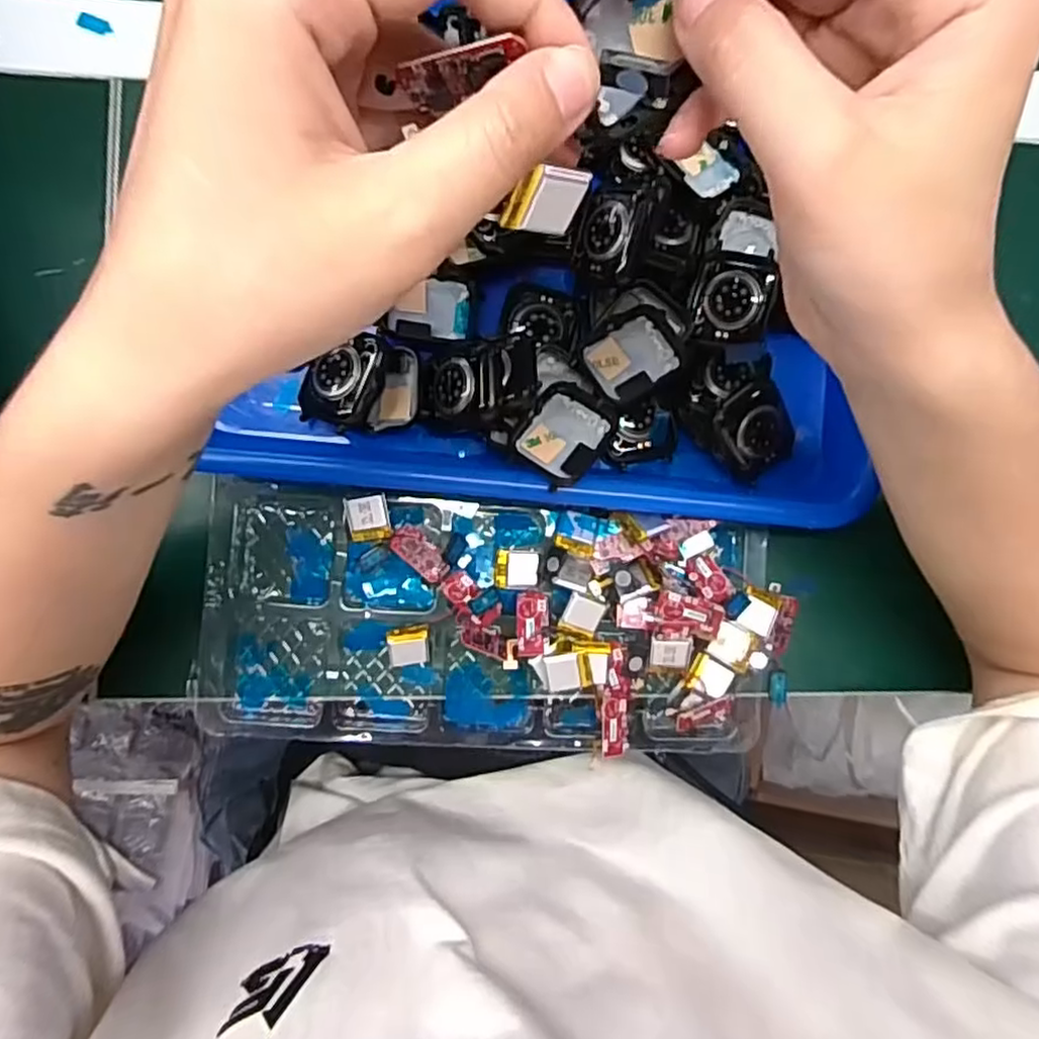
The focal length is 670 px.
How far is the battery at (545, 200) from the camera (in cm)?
17.8
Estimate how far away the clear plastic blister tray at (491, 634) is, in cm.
31.7
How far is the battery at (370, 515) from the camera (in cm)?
31.2
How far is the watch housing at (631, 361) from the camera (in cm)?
30.0
